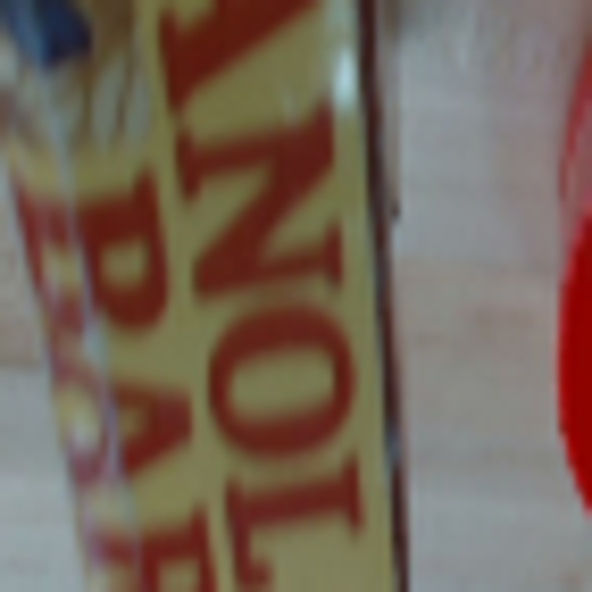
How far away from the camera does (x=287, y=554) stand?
0.372 ft

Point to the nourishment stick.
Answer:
[204,229]

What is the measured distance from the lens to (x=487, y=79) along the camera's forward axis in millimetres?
223

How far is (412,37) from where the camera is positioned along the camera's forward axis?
21.9 cm

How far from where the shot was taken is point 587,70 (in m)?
0.21

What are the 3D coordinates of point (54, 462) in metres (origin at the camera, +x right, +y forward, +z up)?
(-0.062, 0.272, -0.032)

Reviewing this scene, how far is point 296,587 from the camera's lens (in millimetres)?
115

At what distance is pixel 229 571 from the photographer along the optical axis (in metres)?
0.11

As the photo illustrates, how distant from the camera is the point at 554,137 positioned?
0.23 metres

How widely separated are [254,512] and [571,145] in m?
0.12

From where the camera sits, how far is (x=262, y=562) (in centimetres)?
11.4

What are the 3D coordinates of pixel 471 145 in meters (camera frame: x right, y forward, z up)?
(0.039, 0.229, 0.025)

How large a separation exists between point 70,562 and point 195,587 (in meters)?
0.18
